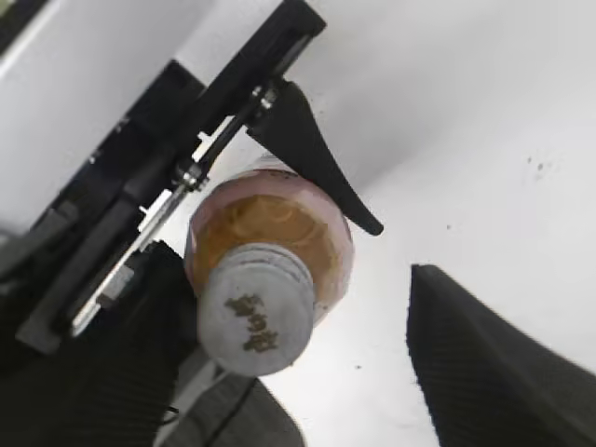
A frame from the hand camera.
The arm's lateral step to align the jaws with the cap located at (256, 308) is 1 cm left.
